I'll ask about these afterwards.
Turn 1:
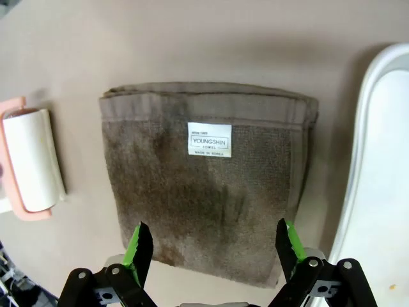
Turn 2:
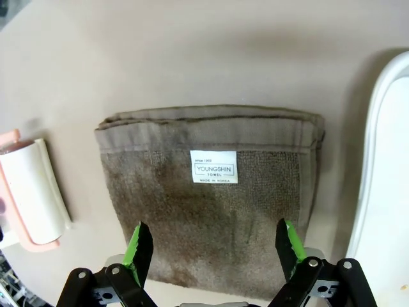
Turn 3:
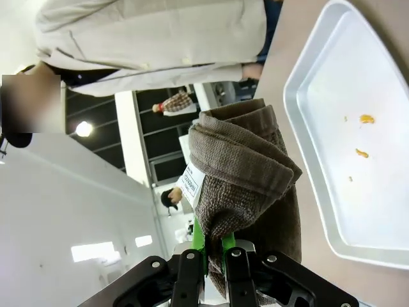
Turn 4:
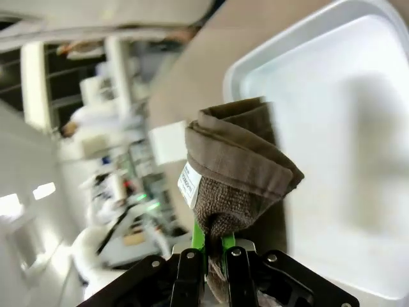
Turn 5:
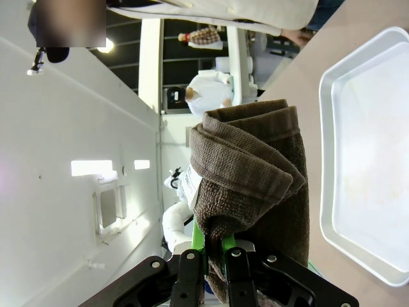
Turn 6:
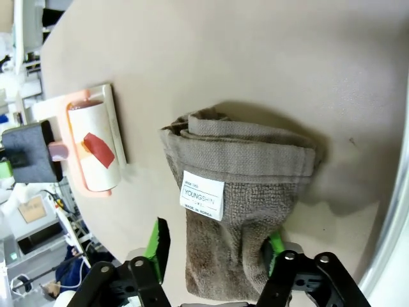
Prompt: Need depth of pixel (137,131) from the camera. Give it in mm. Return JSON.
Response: {"value_mm": 253}

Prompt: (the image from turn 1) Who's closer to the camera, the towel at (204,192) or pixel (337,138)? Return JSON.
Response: {"value": "pixel (337,138)"}

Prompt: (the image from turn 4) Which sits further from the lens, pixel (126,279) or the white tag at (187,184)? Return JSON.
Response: {"value": "white tag at (187,184)"}

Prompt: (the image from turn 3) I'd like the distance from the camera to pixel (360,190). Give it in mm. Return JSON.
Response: {"value_mm": 314}

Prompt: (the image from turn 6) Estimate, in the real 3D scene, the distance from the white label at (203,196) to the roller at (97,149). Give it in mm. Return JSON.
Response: {"value_mm": 180}

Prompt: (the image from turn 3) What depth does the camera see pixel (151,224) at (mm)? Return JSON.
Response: {"value_mm": 5247}

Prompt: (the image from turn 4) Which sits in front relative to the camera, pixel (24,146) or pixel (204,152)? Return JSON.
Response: {"value": "pixel (204,152)"}

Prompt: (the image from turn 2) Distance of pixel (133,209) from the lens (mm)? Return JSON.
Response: {"value_mm": 189}

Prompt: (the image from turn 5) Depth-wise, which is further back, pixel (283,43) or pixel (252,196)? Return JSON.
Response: {"value": "pixel (283,43)"}

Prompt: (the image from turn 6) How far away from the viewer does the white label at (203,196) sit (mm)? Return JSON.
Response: {"value_mm": 118}

